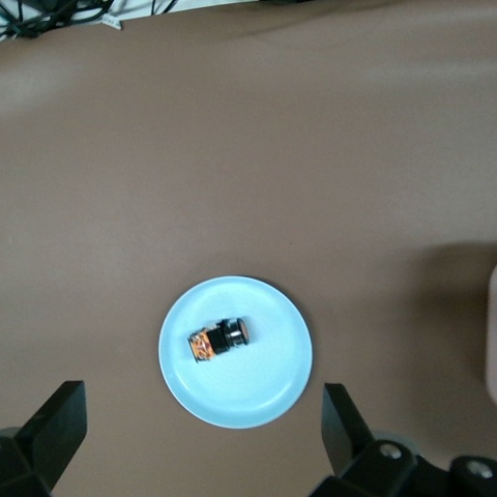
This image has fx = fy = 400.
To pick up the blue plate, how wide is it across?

About 0.185m

